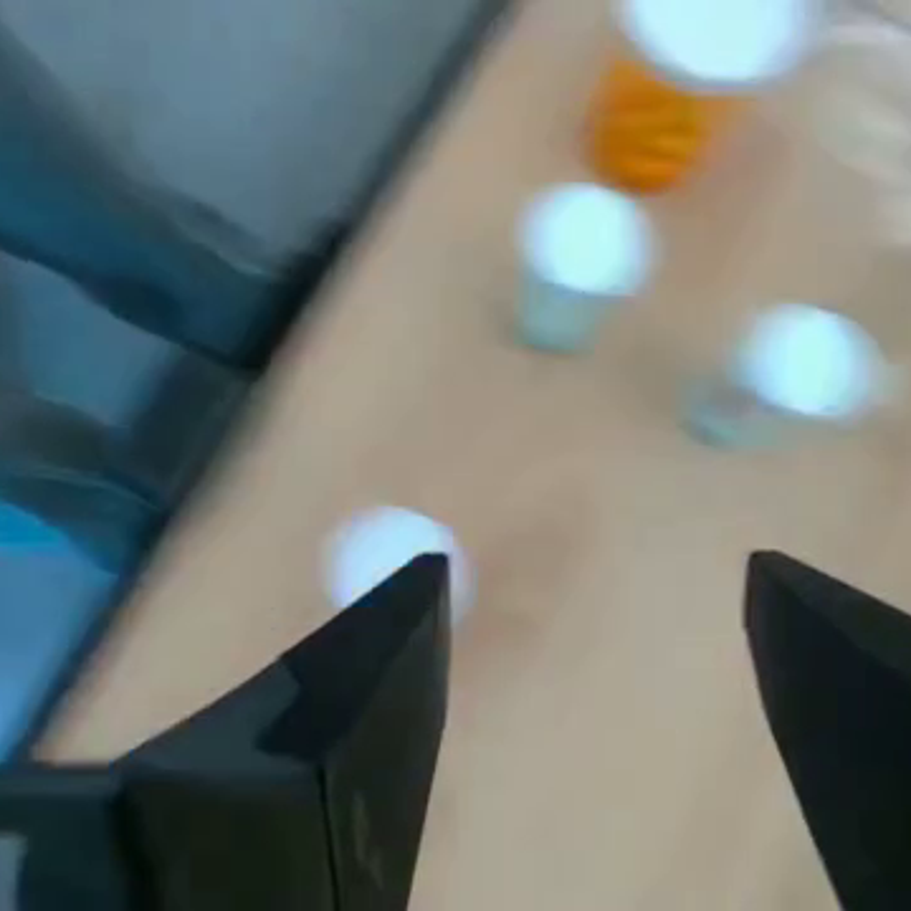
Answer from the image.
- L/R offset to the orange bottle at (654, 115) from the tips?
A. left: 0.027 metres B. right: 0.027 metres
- B. right: 0.027 metres
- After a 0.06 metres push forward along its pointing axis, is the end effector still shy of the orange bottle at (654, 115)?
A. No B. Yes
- B. Yes
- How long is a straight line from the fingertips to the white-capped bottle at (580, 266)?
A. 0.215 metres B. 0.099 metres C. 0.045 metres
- B. 0.099 metres
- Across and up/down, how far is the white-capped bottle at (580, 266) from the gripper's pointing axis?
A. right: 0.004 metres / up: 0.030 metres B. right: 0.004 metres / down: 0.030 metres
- A. right: 0.004 metres / up: 0.030 metres
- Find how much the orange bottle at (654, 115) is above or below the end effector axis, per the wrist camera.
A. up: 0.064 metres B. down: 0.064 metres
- A. up: 0.064 metres
